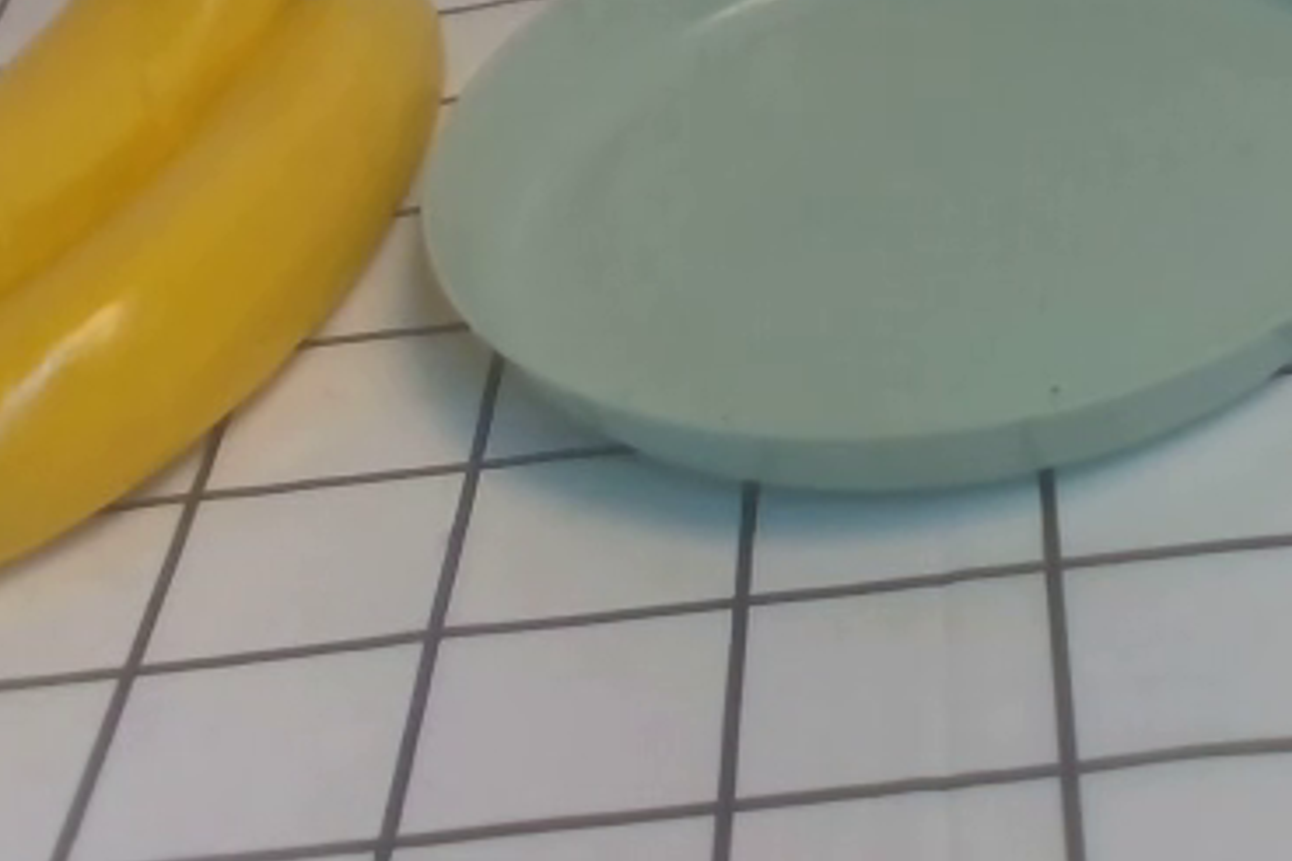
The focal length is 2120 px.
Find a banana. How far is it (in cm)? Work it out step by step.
Pixel: (85, 383)
Edges: (84, 240), (229, 406)
Span in the image = √((229 − 84)² + (406 − 240)²) = 220 px
Actual span ≈ 3.7 cm
Depth = focal length × actual span ÷ span in the image = 2120 × 3.7 ÷ 220 = 35.7 cm
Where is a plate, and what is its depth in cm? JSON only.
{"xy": [957, 173], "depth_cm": 40.0}
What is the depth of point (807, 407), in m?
0.353
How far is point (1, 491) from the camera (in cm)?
33.7
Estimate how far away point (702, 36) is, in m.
0.449
